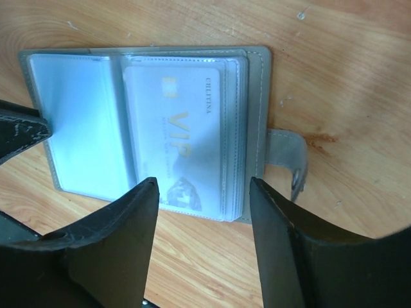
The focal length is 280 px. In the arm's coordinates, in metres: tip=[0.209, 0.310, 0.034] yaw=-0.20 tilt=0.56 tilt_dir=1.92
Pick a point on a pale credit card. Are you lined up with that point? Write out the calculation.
Pale credit card: at (181, 135)
Where the gripper would land: (200, 174)
Error right in the image ≈ -0.011 m
Error up in the image ≈ 0.023 m
Image right, in the arm's axes = (cos(yaw), sin(yaw)) = (cos(-0.20), sin(-0.20)) = (0.980, -0.199)
Image up, in the arm's axes = (-sin(yaw), cos(yaw)) = (0.199, 0.980)
Move = error right × image right + error up × image up = -0.011 × (0.980, -0.199) + 0.023 × (0.199, 0.980) = (-0.006, 0.025) m
Target = tip + move = (0.209, 0.310) + (-0.006, 0.025) = (0.203, 0.335) m
Distance to move = √((-0.006)² + 0.025²) = 0.026 m
Lined up (within 0.02 m)? 0.026 ≥ 0.02, so no
